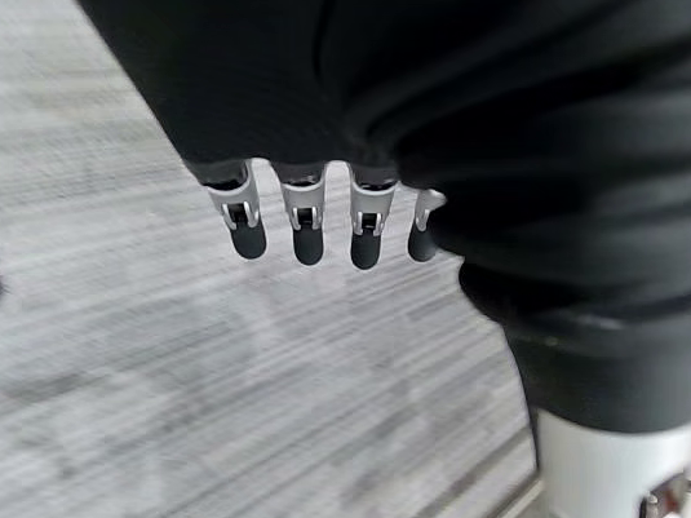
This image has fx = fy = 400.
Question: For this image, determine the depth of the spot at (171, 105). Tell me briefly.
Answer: About 84 millimeters from the camera.

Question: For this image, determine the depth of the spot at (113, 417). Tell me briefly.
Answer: About 513 millimeters from the camera.

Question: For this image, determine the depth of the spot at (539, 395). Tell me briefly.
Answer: About 67 millimeters from the camera.

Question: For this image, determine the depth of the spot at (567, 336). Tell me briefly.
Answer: About 59 millimeters from the camera.

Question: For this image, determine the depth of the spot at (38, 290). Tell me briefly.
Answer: About 501 millimeters from the camera.

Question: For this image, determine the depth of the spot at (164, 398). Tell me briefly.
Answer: About 545 millimeters from the camera.

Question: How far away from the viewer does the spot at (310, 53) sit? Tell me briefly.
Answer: I'd estimate 64 millimeters.

